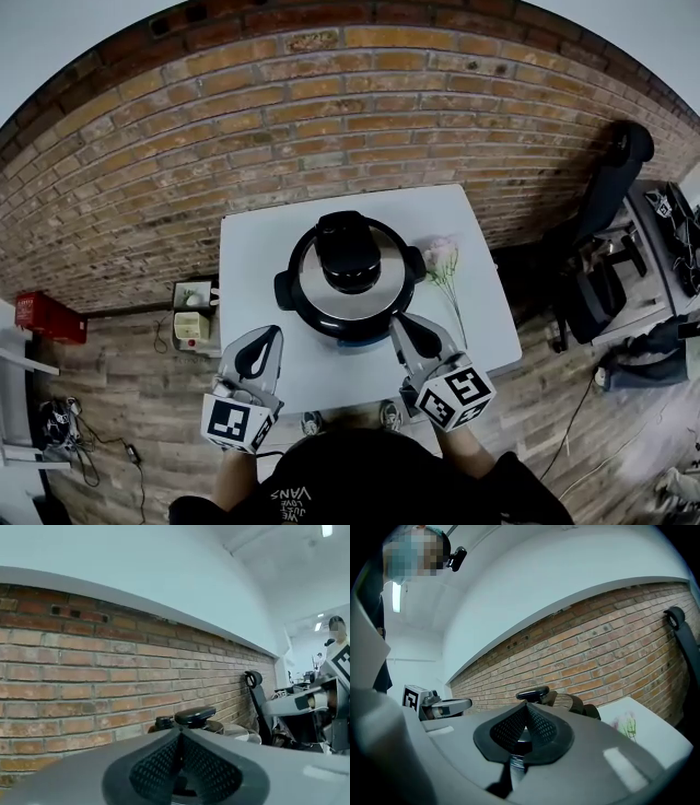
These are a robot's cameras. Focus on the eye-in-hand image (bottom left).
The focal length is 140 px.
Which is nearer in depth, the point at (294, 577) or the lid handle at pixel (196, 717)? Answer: The lid handle at pixel (196, 717) is nearer.
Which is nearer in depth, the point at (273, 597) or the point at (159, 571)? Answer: The point at (159, 571) is nearer.
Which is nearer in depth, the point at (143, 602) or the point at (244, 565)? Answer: The point at (143, 602) is nearer.
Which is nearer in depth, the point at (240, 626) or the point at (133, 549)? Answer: The point at (133, 549) is nearer.
